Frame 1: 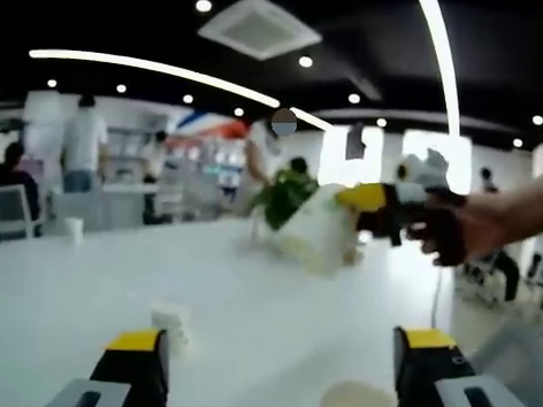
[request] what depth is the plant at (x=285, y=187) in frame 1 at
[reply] 819 millimeters
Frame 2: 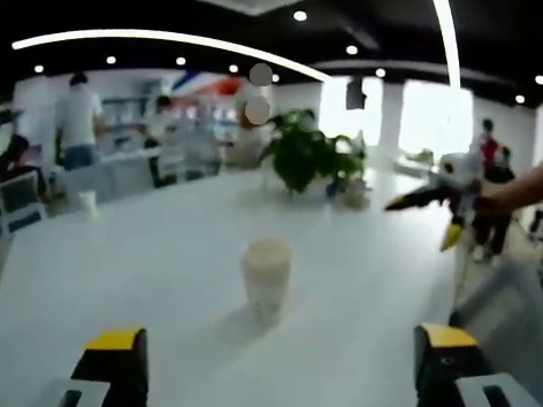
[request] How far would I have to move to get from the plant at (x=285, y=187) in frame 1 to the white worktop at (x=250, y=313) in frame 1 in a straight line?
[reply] 458 millimeters
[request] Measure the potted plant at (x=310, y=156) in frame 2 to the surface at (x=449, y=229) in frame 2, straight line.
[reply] 560 millimeters
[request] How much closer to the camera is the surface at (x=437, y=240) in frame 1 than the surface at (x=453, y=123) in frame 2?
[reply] 3479 millimeters
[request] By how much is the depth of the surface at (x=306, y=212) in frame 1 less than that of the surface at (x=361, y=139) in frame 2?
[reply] 2786 millimeters
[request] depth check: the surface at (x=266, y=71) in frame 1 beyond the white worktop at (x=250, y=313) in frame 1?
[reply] Yes
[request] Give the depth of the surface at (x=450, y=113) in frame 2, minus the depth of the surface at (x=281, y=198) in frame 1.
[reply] 2926 millimeters
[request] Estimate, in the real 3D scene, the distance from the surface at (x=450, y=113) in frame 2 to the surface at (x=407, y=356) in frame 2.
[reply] 5320 millimeters
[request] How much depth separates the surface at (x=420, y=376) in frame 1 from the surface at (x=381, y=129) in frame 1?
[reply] 4998 millimeters
